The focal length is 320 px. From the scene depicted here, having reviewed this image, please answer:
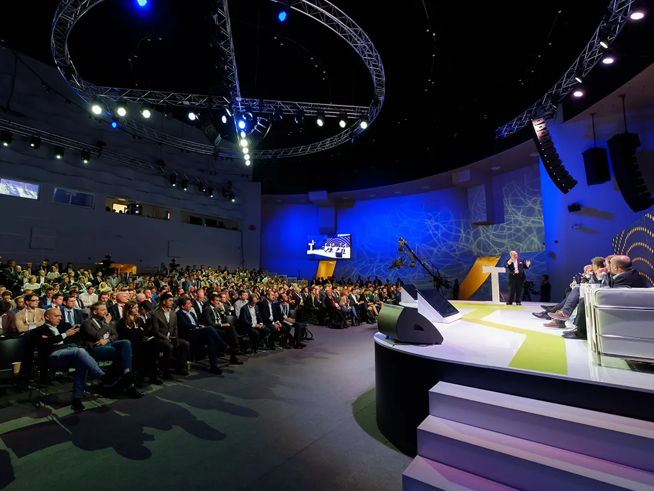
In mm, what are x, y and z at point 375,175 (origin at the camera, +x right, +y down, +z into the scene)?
(2373, -3467, 15903)

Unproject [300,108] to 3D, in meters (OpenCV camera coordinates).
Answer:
(-0.94, -4.75, 10.98)

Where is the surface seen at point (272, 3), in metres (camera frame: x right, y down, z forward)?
(-1.36, -5.96, 7.75)

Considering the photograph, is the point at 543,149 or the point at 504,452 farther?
the point at 543,149

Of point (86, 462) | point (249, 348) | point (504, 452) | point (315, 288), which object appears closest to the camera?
point (504, 452)

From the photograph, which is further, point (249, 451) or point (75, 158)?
point (75, 158)

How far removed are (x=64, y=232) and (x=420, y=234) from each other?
15.5 m

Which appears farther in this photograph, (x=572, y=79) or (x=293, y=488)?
(x=572, y=79)

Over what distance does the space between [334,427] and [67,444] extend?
89.6 inches

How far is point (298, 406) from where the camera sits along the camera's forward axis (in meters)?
3.46

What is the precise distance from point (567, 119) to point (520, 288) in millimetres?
5128

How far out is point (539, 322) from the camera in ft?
15.0

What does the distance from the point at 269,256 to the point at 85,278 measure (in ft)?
36.8

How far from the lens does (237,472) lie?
222 centimetres

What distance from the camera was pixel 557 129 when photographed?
30.8ft

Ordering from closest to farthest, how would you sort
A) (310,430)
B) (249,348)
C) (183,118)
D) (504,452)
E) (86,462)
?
(504,452) → (86,462) → (310,430) → (249,348) → (183,118)

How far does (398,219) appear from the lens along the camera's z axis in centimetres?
1718

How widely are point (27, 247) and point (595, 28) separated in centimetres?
1710

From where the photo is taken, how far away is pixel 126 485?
2.04m

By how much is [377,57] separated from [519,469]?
932 centimetres

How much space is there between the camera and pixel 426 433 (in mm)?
2103

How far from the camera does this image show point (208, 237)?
16.9m

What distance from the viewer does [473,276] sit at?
46.8ft
